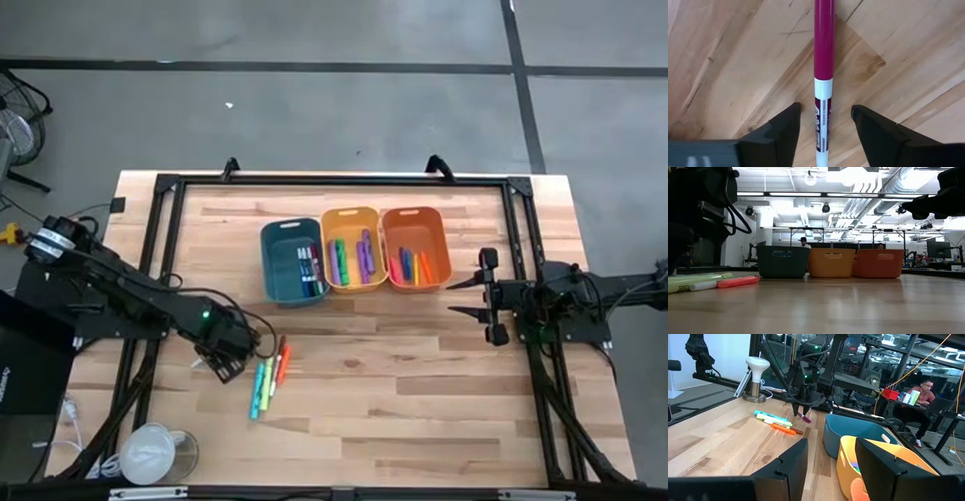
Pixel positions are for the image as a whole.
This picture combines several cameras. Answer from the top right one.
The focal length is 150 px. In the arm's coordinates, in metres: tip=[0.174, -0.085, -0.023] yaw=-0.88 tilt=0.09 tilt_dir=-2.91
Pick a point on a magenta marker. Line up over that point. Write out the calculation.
Magenta marker: pixel (824, 55)
Where the gripper would land: (831, 110)
Offset right in the image ≈ -0.006 m
Offset up in the image ≈ 0.046 m
Image right, in the arm's axes = (cos(yaw), sin(yaw)) = (cos(-0.88), sin(-0.88)) = (0.637, -0.771)
Image up, in the arm's axes = (-sin(yaw), cos(yaw)) = (0.771, 0.637)
Move = offset right · image right + offset up · image up = -0.006 · (0.637, -0.771) + 0.046 · (0.771, 0.637) = (0.032, 0.034) m
Target = tip + move = (0.174, -0.085) + (0.032, 0.034) = (0.206, -0.051) m
Distance to move = √(0.032² + 0.034²) = 0.047 m
Lined up to begin with (within 0.02 m)? 0.047 ≥ 0.02, so no
